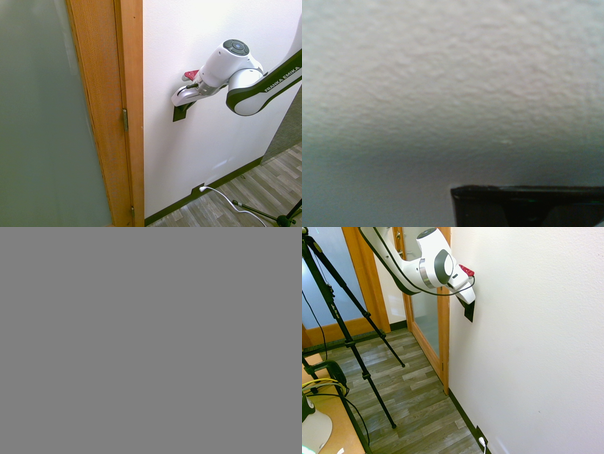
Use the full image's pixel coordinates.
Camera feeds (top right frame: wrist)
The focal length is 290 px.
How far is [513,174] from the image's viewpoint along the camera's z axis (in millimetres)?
99

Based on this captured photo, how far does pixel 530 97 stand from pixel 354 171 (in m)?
0.066

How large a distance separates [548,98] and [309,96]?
0.054 meters

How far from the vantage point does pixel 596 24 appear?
0.050 meters

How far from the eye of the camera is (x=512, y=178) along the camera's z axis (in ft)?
0.335

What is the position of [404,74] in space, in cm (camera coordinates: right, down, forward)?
(-1.0, -0.8, 6.0)

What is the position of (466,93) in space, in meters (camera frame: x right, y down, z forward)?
(0.003, -0.004, 0.064)

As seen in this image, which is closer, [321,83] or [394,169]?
[321,83]

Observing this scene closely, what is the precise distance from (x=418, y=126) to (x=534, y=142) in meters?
0.033

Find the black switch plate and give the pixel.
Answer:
(527, 206)

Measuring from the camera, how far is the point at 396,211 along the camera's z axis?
134 millimetres

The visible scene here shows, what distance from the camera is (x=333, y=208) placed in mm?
132

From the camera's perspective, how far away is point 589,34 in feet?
0.170

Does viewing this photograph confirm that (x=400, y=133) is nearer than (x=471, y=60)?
No

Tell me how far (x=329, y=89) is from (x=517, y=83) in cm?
4.1

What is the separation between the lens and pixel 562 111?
2.72 inches

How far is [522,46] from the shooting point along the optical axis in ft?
0.176
